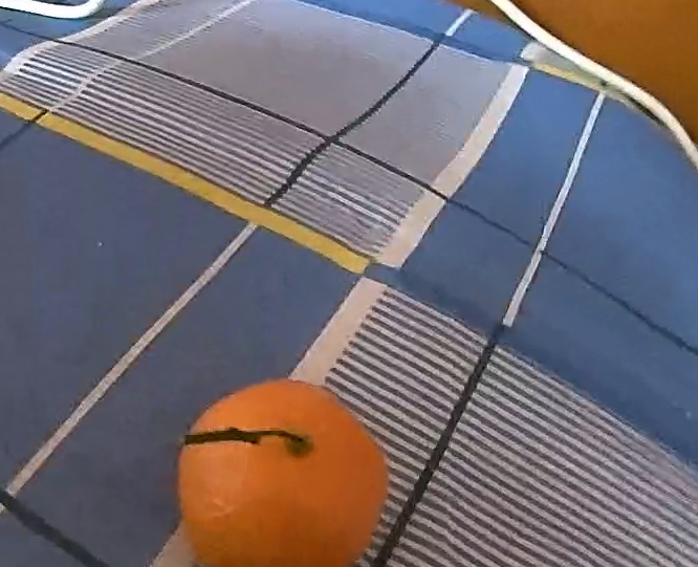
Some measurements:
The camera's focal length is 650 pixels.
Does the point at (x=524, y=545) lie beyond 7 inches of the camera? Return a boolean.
false
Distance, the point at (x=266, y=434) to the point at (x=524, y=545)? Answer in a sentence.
A string stretched from the point at (x=266, y=434) to the point at (x=524, y=545) would measure 2.8 inches.
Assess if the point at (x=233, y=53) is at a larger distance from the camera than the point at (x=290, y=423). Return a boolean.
true
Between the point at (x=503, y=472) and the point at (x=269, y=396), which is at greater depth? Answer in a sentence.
Given the point at (x=503, y=472) and the point at (x=269, y=396), the farther one from the lens is the point at (x=503, y=472).
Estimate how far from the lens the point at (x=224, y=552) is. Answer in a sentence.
The range from the camera to the point at (x=224, y=552) is 4.2 inches.
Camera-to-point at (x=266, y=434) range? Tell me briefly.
The point at (x=266, y=434) is at a depth of 4.3 inches.
